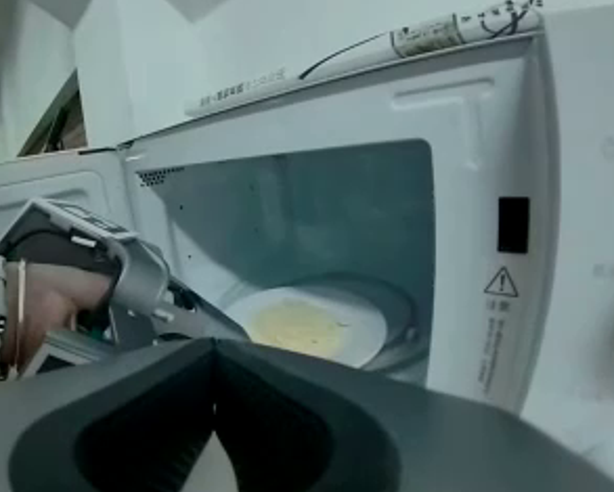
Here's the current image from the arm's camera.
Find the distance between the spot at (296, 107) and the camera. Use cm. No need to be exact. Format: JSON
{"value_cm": 16}
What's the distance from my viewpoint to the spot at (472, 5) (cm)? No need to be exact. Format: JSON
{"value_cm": 34}
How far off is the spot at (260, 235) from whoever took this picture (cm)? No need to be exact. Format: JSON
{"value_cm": 49}
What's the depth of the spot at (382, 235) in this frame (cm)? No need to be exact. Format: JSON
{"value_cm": 45}
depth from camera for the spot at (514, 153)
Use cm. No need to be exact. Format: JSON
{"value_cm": 11}
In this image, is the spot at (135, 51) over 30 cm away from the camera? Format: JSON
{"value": true}
